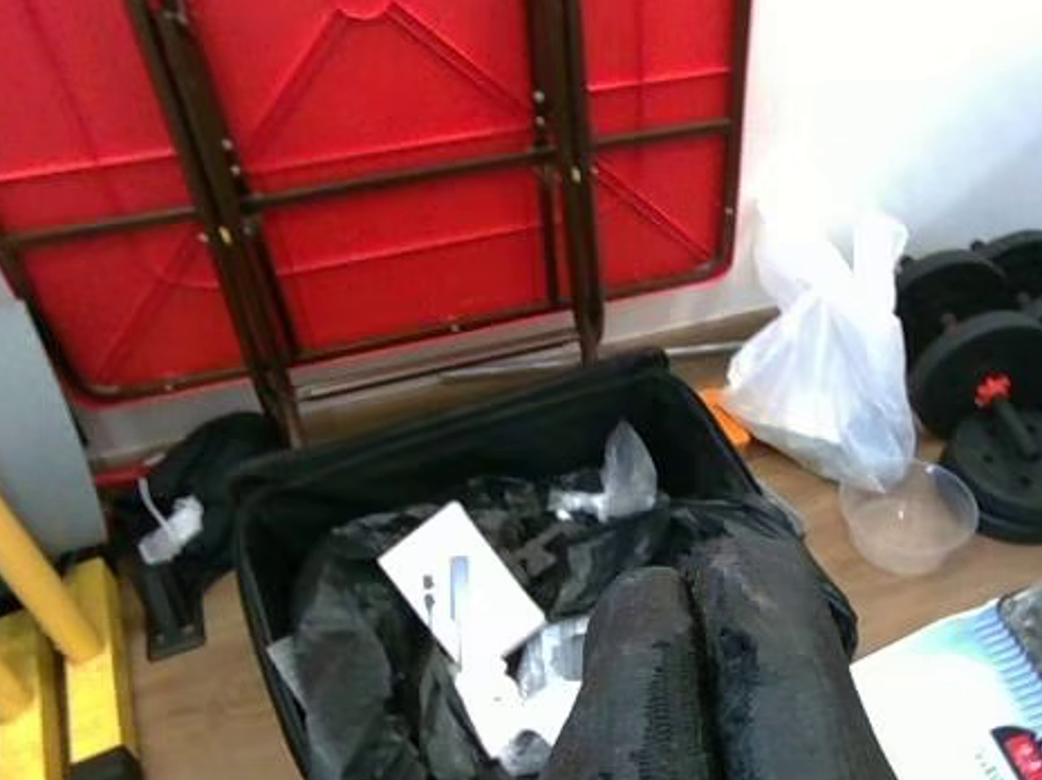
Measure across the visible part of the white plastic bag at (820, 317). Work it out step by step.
Real span ~ 33.2 cm
Opposite edges: (818, 472), (822, 228)
Span in pixels = sqrt((822 - 818)**2 + (472 - 228)**2) = 244 px
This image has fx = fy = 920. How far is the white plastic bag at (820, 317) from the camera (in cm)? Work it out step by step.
Distance from the camera = focal length * real span / span in pixels = 920 * 33.2 / 244 = 125.2 cm
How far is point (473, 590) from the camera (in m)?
0.896
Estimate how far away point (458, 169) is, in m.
1.051
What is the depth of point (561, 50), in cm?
96.1
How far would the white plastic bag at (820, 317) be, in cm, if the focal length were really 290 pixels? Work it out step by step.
Distance from the camera = focal length * real span / span in pixels = 290 * 33.2 / 244 = 39.5 cm
